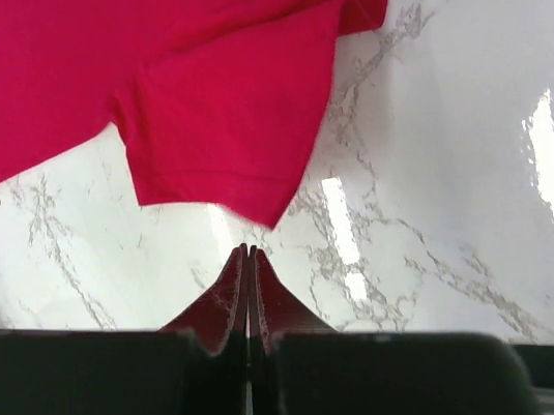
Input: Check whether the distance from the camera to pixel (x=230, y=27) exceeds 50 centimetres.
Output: no
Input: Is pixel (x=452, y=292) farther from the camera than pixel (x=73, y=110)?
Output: no
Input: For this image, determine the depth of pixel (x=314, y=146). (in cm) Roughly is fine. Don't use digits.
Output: twenty-two centimetres
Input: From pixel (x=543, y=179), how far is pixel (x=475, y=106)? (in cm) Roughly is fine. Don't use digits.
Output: four centimetres
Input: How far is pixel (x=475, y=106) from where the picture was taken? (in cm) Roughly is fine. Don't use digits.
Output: eighteen centimetres
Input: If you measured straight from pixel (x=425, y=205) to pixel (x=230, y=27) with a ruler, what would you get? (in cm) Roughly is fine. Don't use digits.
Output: fourteen centimetres
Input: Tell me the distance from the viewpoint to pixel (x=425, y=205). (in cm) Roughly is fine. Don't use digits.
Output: twenty centimetres
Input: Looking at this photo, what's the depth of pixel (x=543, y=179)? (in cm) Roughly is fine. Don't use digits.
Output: eighteen centimetres
